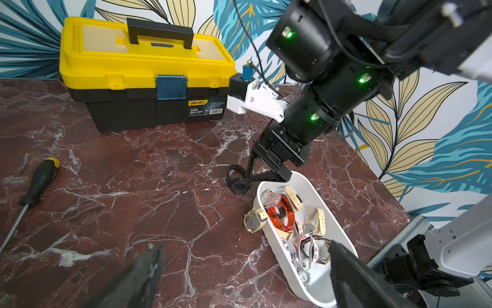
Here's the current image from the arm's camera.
In the pointing direction, the distance still to close between the jaws and the cream-strapped watch at (313,226) is twenty-four centimetres.
The storage box at (147,73) sits thirty-nine centimetres from the gripper's fingertips.
Measured left/right from the fingertips, the cream-strapped watch at (313,226) sits seventeen centimetres right.
